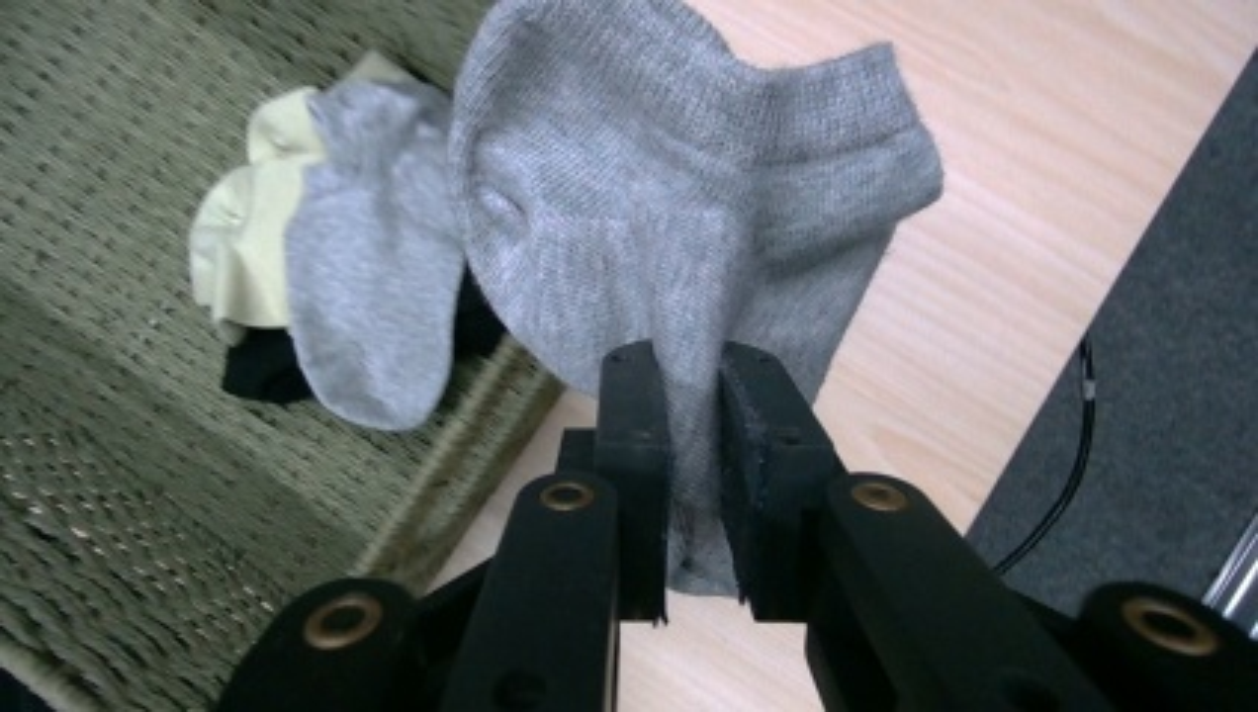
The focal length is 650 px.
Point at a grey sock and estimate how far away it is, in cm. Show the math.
Position in the image: (372, 250)
Edge pixels: (373, 84), (373, 425)
Size in pixels = 425 − 84 = 341 px
True size ≈ 14.4 cm
Depth = focal length × true size / size in pixels = 650 × 14.4 / 341 = 27.4 cm
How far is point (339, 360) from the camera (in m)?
0.274
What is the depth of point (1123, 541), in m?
0.920
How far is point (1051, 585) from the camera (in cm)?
92.5
